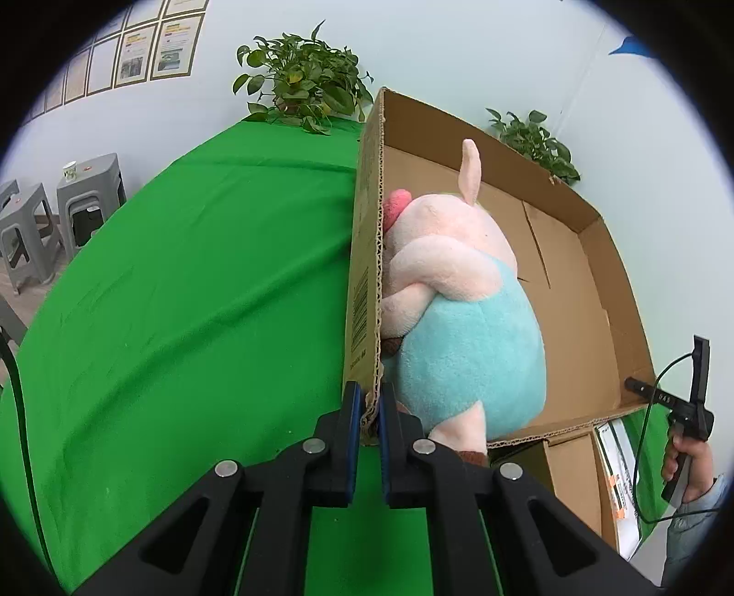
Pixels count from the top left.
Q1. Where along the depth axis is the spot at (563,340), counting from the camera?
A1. 28.5 cm

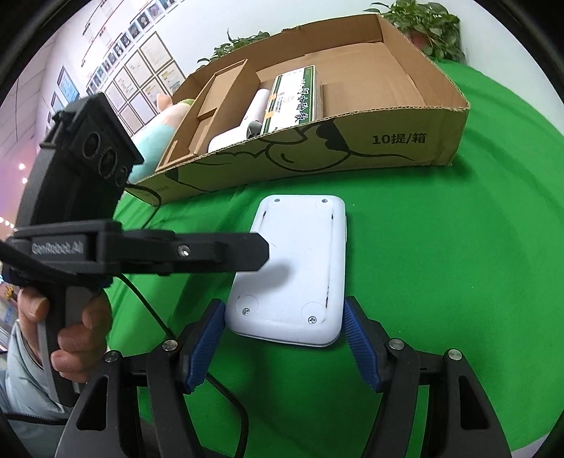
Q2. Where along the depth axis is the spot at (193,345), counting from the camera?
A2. 7.7 cm

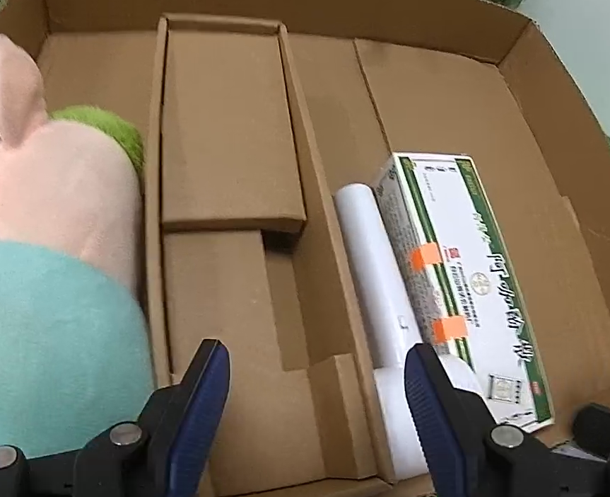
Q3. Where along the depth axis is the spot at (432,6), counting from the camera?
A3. 33.4 cm

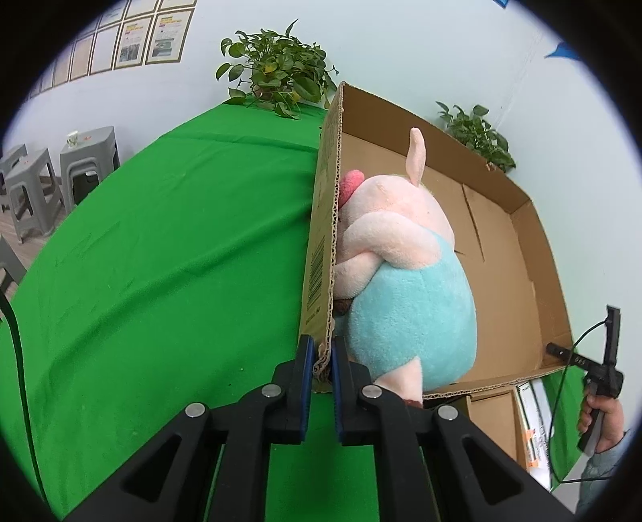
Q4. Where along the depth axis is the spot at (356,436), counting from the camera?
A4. 6.5 cm

